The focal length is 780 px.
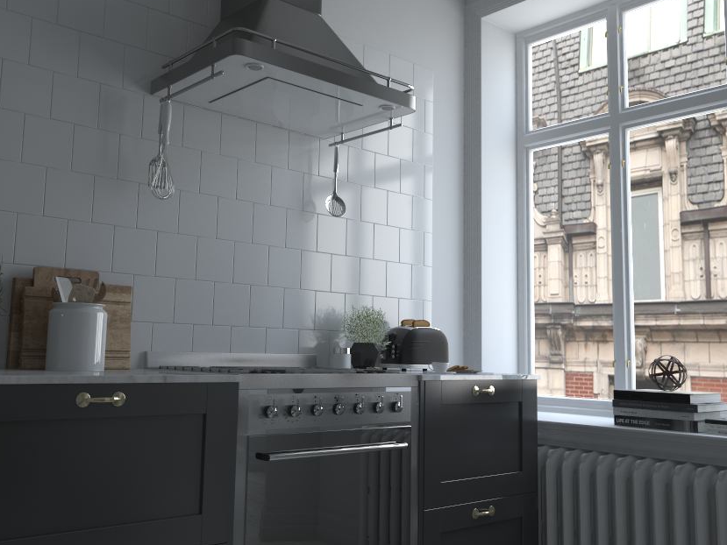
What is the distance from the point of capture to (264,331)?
312 centimetres

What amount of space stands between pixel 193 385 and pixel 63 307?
0.51m

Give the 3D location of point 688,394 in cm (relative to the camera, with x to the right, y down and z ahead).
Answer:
(124, 47, 302)

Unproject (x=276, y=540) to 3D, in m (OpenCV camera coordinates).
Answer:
(-0.26, 0.81, 2.36)

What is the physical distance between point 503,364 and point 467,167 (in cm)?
103

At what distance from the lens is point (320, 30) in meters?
2.94

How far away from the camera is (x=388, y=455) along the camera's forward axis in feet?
8.85

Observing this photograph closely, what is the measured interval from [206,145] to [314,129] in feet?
1.62

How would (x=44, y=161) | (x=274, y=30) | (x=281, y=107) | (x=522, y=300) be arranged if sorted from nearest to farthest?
1. (x=44, y=161)
2. (x=274, y=30)
3. (x=281, y=107)
4. (x=522, y=300)

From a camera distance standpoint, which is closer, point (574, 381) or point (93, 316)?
point (93, 316)

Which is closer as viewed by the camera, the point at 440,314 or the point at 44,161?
the point at 44,161

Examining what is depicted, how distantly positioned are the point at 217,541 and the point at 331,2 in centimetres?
237

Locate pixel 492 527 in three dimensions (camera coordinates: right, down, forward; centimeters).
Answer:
(50, 99, 305)

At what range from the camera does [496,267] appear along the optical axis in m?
4.02

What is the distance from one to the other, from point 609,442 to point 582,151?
1.51 metres

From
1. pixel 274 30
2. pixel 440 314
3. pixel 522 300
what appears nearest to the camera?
pixel 274 30

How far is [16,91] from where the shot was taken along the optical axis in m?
2.51

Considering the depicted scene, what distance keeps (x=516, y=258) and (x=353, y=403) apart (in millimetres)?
1814

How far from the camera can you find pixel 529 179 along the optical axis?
4159 mm

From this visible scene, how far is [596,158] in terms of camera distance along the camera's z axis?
389cm

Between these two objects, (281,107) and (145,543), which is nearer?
(145,543)

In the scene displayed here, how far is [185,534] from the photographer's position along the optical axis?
215cm

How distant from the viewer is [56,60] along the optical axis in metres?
2.61
